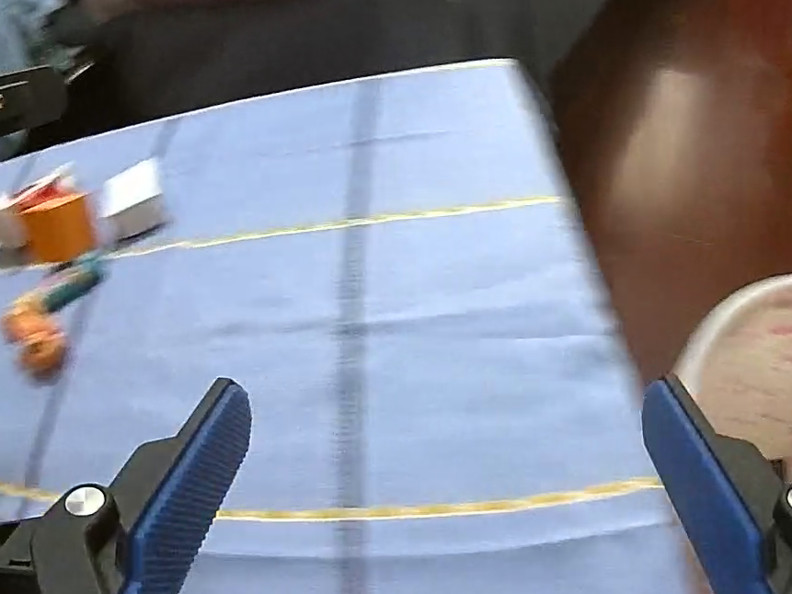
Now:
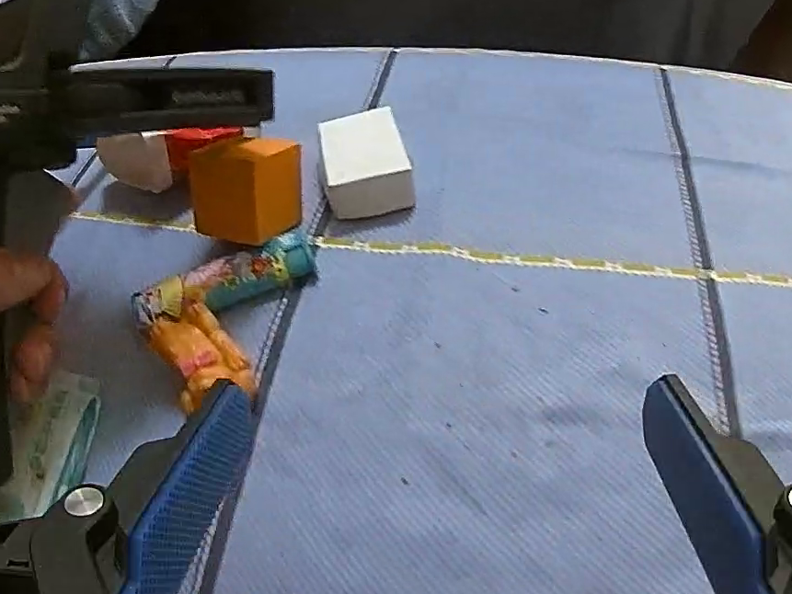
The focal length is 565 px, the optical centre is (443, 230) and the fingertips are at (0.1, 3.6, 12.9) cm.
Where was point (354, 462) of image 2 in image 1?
[112, 378]
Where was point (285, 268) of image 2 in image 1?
[82, 274]
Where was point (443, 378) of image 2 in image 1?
[165, 320]
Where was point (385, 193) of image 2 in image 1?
[145, 215]
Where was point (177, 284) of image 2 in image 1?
[25, 297]
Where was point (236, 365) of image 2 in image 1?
[52, 330]
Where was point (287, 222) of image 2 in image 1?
[85, 246]
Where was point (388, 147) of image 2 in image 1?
[144, 183]
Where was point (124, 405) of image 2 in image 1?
out of view
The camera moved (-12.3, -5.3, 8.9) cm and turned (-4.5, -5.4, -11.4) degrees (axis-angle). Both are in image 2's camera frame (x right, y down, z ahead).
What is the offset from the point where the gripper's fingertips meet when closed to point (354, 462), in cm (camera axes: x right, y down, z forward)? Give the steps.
Same point in image 1: (112, 378)
Lens distortion: large, but it mostly cancels out here
With the camera's turn undone = (112, 378) rotated by (4.5, 5.4, 11.4) degrees = (167, 267)
Shift in y = 267 - 462 = -195 px
Pixels from centre = 267 - 230 = 37 px
Depth = (focal length * move down - pixels from centre * move ahead) / shift = (565 * (-5.3) - 37 * 8.9) / (-195) = (-2994.5 - 329.3) / (-195) = -3323.8 / (-195) = 17.0 cm
Right of the camera ~ -2.9 cm
Down from the camera ~ 7.5 cm
From the fingertips = (right, down, depth) - fingertips = (-2.9, 7.5, 17.0) - (0.1, 3.6, 12.9) = (-3.0, 3.9, 4.1) cm
If I closed now, would that point be between the fingertips? no
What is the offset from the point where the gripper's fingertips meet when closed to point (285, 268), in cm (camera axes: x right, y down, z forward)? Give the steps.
Same point in image 1: (82, 274)
Lens distortion: too large to triangulate
Depth by eye ~ 21.4 cm
Right of the camera ~ -6.2 cm
Down from the camera ~ 1.5 cm
From the fingertips = (right, down, depth) - fingertips = (-6.2, 1.5, 21.4) - (0.1, 3.6, 12.9) = (-6.3, -2.1, 8.5) cm
If I closed now, would that point be between the fingertips? no
